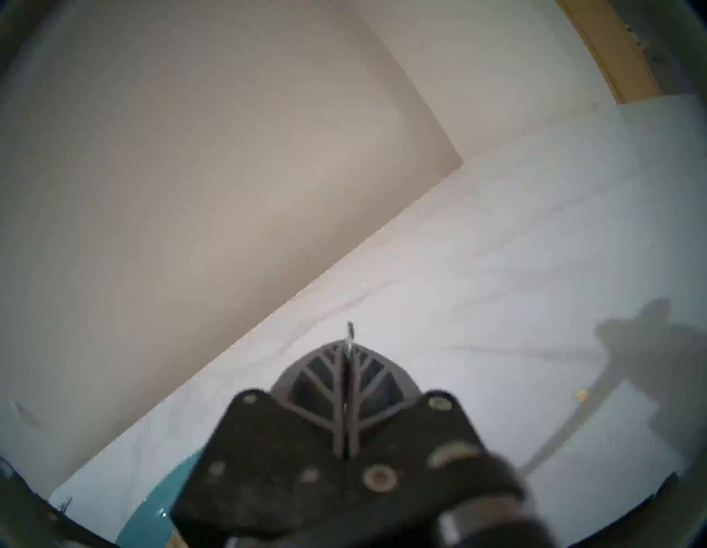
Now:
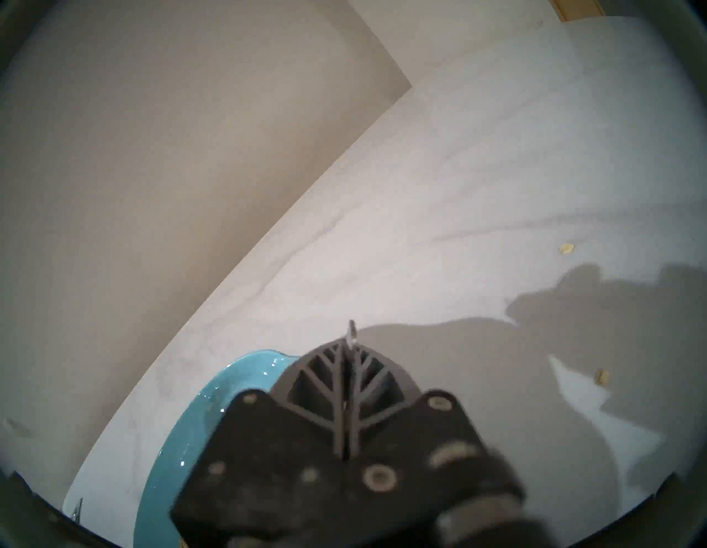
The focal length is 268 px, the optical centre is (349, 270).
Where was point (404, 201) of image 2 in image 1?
[436, 291]
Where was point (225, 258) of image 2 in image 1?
[262, 304]
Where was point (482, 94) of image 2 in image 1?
[532, 184]
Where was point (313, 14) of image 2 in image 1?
[377, 87]
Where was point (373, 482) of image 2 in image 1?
on the gripper
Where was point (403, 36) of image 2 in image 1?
[460, 113]
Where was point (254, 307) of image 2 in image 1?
[273, 368]
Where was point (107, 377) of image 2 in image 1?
[126, 393]
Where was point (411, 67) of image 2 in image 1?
[466, 144]
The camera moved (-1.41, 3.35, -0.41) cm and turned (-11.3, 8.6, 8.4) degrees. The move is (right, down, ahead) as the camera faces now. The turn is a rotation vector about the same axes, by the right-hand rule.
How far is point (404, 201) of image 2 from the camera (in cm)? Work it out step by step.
Same point in image 1: (436, 291)
Lens distortion: small
Corrected for the turn = (436, 291) rotated by (11.3, -8.6, -8.4) degrees = (392, 229)
Parallax in y = 229 - 201 = 28 px
Pixels from centre = 229 - 270 = -41 px
Depth = (focal length × move down - pixels from centre × move ahead) / parallax = (268 × 3.35 - (-41) × (-0.41)) / 28 = (897.8 - 16.81) / 28 = 880.99 / 28 = 31.5 cm
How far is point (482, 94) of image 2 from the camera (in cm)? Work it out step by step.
Same point in image 1: (532, 184)
Lens distortion: too large to triangulate
Depth ≈ 36.9 cm
